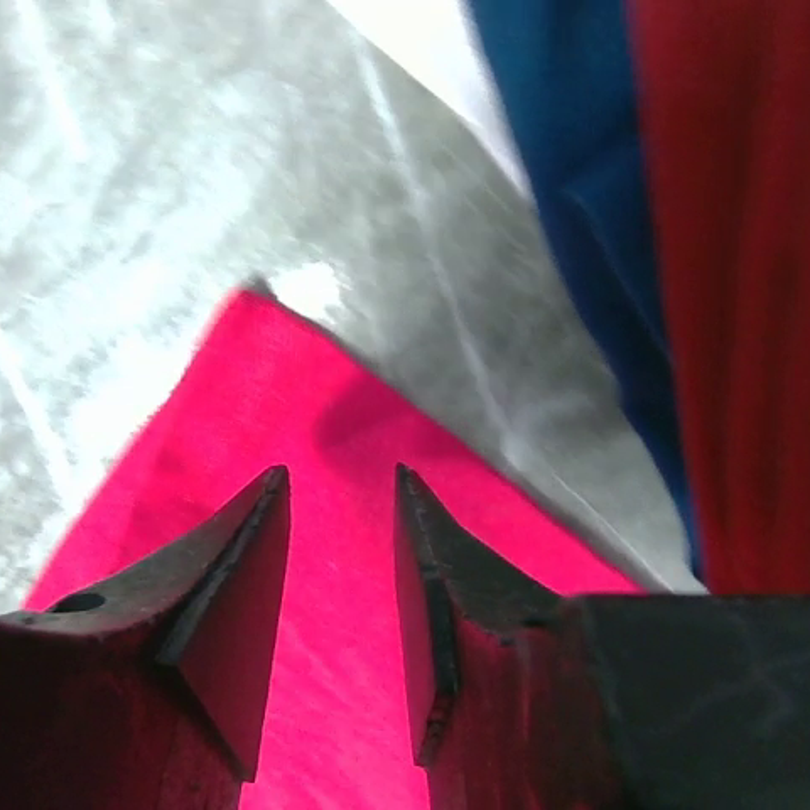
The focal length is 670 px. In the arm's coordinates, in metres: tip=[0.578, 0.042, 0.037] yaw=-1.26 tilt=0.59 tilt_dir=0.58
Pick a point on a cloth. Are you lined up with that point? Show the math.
Cloth: pixel (269, 395)
Spot straight below the gripper: (354, 456)
Offset right in the picture ≈ -0.020 m
Offset up in the picture ≈ 0.015 m
Picture right, in the arm's axes = (cos(yaw), sin(yaw)) = (cos(-1.26), sin(-1.26)) = (0.306, -0.952)
Picture up, in the arm's axes = (-sin(yaw), cos(yaw)) = (0.952, 0.306)
Move = offset right × picture right + offset up × picture up = -0.020 × (0.306, -0.952) + 0.015 × (0.952, 0.306) = (0.008, 0.024) m
Goal = tip + move = (0.578, 0.042) + (0.008, 0.024) = (0.586, 0.066) m
Distance to move = √(0.008² + 0.024²) = 0.025 m
Lined up (within 0.02 m)? 0.025 ≥ 0.02, so no
